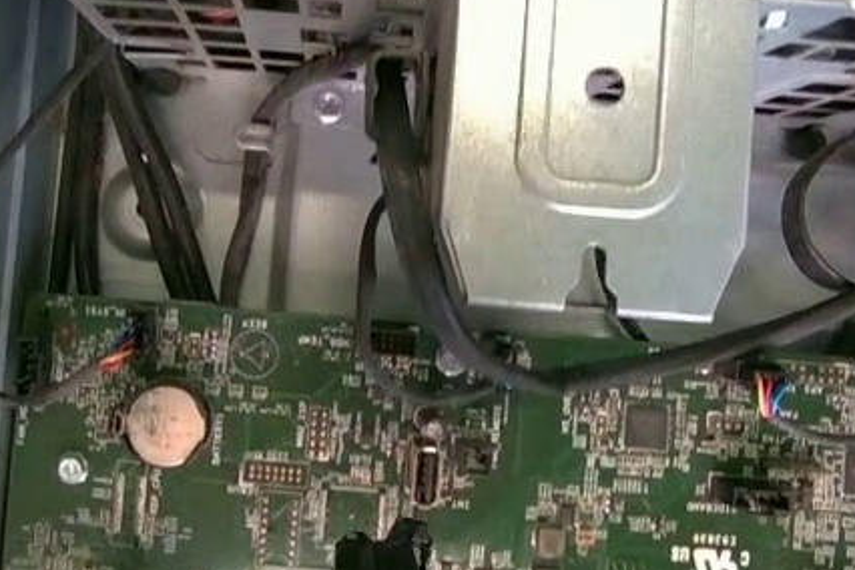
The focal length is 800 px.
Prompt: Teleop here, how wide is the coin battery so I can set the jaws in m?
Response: about 0.020 m

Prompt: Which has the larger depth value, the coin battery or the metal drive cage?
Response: the coin battery

